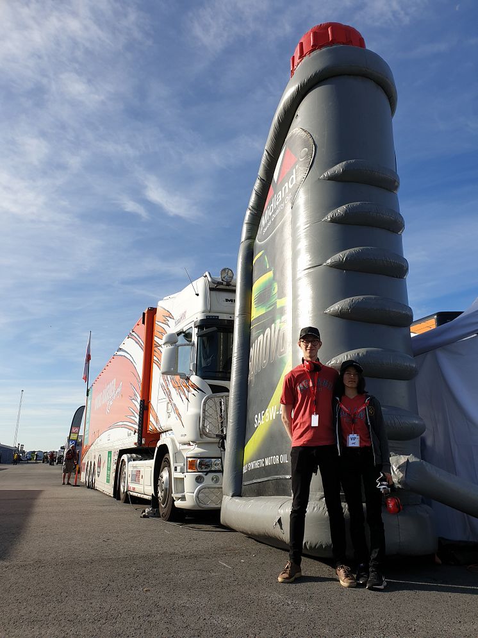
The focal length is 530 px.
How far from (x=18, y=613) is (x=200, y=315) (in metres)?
5.02

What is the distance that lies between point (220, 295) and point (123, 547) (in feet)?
12.6

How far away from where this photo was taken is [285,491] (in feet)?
15.1

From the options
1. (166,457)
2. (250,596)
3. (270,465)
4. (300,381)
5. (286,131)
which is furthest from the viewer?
(166,457)

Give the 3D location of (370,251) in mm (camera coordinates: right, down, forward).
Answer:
(1174, -603, 4730)

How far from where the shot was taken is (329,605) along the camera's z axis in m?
3.14

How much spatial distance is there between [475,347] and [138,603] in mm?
3729

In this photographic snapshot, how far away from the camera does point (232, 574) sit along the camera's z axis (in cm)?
395

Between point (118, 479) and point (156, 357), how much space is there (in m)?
3.65

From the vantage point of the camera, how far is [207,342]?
7.54m

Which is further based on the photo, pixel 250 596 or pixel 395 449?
pixel 395 449

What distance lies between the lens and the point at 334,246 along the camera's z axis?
4805 millimetres

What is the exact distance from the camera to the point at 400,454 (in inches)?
169

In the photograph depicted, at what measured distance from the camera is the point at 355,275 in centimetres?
472

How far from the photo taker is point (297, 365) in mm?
4656

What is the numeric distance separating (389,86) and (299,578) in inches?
188

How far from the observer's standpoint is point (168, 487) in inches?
299

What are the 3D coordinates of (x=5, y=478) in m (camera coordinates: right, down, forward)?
(-10.17, 6.92, 23.00)

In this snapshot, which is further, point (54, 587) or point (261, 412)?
point (261, 412)

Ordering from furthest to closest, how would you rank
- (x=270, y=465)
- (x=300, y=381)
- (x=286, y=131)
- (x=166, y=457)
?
(x=166, y=457)
(x=286, y=131)
(x=270, y=465)
(x=300, y=381)

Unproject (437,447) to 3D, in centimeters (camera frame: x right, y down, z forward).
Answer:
(191, 124, 508)

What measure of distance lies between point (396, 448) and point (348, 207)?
7.13ft

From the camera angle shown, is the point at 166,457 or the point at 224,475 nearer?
the point at 224,475
